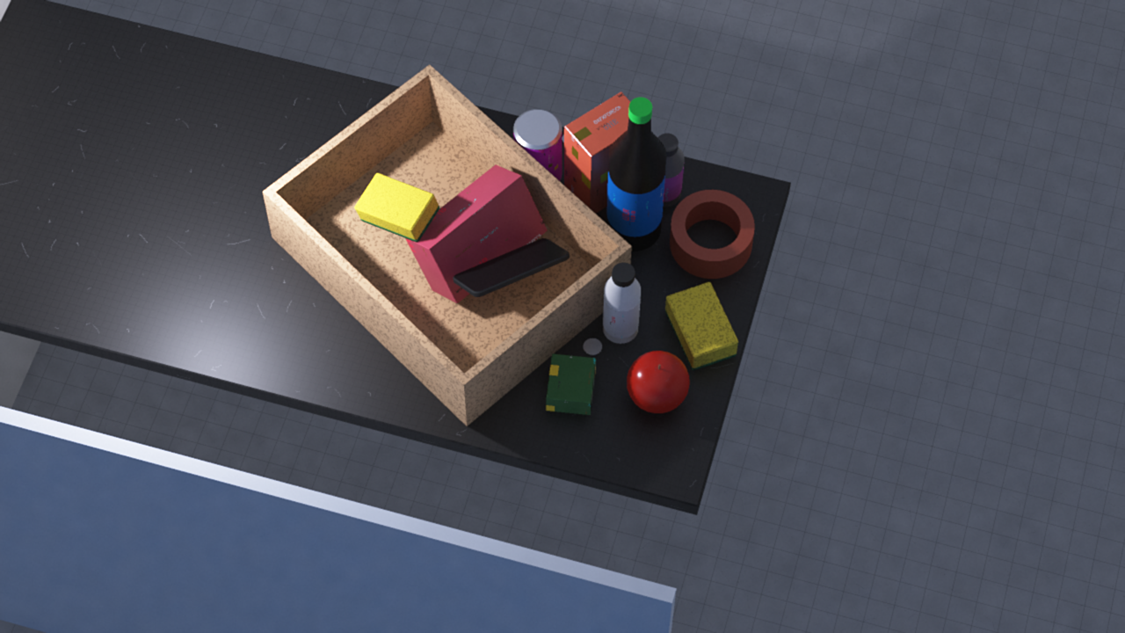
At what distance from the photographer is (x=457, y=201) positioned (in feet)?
10.577

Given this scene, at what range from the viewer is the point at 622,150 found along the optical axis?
3.117 m

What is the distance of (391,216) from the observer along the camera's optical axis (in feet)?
10.401

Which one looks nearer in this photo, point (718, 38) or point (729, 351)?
point (729, 351)

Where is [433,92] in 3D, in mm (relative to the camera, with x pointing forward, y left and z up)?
(3319, 179, 311)

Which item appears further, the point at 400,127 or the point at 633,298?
the point at 400,127

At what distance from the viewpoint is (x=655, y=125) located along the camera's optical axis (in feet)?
13.766

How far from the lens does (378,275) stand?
327.2 centimetres

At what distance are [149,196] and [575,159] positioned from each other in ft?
1.977

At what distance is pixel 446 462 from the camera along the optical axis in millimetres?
3880

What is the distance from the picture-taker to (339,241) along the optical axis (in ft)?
10.820

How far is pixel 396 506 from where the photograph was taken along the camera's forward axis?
12.608ft

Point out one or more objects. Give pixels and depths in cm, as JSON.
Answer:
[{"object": "phone", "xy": [511, 267], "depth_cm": 318.6}, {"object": "box", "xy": [570, 384], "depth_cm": 315.4}]

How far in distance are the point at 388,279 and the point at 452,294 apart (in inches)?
4.40

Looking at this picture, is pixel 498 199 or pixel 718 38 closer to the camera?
pixel 498 199

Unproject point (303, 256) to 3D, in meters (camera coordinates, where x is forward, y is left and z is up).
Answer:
(3.245, 0.352, 0.082)

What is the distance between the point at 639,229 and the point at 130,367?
3.640 ft

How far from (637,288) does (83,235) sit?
0.784 meters
